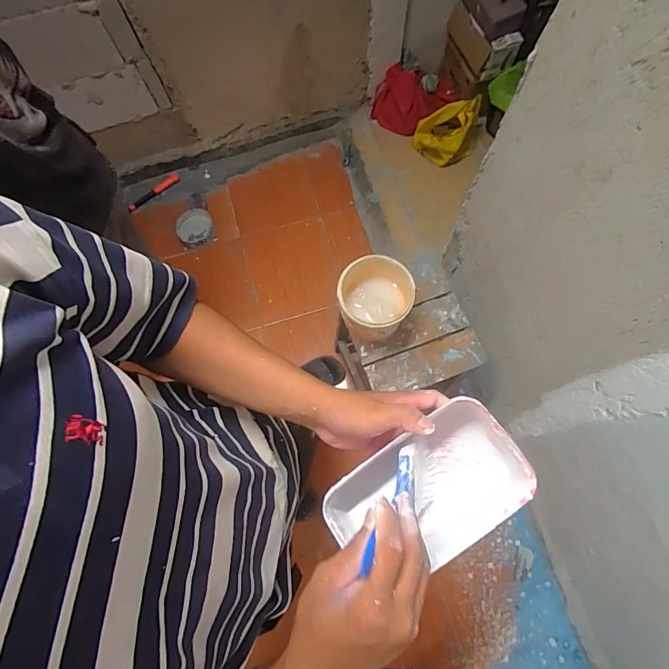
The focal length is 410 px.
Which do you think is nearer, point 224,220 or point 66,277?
point 66,277

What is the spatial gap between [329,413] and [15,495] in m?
0.267

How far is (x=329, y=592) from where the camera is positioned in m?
0.299

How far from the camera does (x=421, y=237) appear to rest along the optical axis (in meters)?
1.623

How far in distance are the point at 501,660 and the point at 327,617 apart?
137.0cm

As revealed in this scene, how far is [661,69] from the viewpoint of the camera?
514mm

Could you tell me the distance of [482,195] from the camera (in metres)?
1.043

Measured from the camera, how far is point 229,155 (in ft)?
5.712

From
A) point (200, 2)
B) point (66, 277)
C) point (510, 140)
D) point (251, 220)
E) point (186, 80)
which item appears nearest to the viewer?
point (66, 277)

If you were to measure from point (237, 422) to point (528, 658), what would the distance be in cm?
135.7

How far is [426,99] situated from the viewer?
1.641m

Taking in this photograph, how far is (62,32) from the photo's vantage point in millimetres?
1130

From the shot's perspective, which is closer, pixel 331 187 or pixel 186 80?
pixel 186 80

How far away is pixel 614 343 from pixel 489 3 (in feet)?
4.639

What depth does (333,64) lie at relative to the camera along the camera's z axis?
1.562 m

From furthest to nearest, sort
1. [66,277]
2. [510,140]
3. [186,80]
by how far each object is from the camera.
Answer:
[186,80] > [510,140] > [66,277]

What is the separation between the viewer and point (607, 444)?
2.750 ft

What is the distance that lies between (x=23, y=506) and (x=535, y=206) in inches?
36.62

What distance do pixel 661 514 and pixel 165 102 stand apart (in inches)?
71.04

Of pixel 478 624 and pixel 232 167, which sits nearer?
pixel 478 624

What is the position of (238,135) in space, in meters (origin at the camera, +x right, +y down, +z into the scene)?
(-0.396, -0.818, 1.681)

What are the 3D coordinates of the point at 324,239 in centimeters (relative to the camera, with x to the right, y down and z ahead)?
(-3.9, -38.4, 164.7)

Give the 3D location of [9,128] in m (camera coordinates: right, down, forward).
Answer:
(-0.494, -0.313, 0.625)
